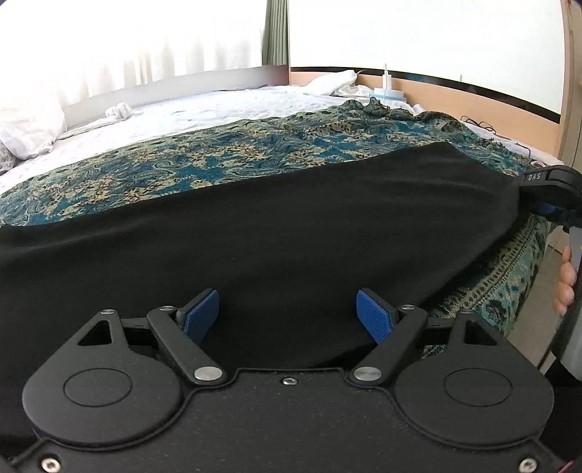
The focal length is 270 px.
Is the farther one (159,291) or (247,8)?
(247,8)

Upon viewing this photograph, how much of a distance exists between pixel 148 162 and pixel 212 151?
0.112 metres

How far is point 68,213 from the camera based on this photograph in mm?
260

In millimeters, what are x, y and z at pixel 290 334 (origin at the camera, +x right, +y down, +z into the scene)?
(0, 54, 130)

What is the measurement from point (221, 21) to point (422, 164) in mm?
1721

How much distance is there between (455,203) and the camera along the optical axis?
226 mm

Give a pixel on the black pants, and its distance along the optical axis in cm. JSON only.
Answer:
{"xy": [273, 233], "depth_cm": 20.0}

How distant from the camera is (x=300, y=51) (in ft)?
4.663

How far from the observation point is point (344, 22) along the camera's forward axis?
104.4 cm

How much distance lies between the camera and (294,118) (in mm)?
624

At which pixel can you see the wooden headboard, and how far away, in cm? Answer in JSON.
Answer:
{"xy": [473, 98], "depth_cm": 71.1}

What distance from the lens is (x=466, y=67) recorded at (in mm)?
674

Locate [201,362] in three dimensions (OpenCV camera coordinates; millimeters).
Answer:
(-23, 36, 63)

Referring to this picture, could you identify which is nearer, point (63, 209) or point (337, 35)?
point (63, 209)

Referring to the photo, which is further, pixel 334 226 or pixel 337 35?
pixel 337 35

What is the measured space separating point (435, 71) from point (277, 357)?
108.9cm

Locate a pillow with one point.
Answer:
[29,124]

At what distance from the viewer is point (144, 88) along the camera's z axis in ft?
4.280

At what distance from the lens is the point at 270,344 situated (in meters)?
0.125

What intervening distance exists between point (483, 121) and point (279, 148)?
79.0 centimetres
